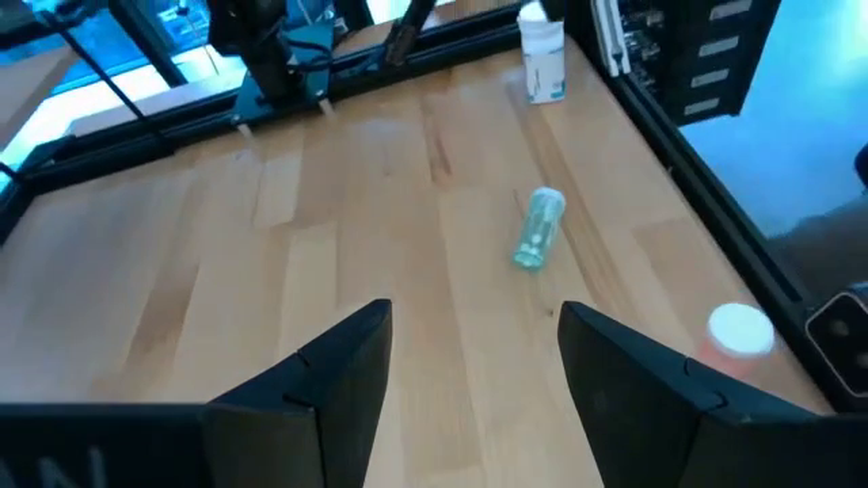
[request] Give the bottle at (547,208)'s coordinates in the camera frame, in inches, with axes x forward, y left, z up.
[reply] (13.0, -3.2, 1.2)
